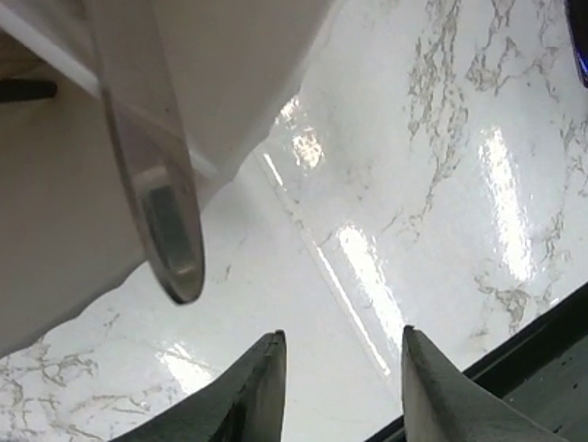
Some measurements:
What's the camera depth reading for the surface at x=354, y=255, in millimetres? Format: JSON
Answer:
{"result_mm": 205}
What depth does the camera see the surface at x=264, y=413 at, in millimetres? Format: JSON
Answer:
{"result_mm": 102}
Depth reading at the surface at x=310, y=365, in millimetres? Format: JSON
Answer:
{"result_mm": 222}
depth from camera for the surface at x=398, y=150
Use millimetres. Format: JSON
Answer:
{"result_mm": 192}
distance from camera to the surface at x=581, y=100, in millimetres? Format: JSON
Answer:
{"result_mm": 214}
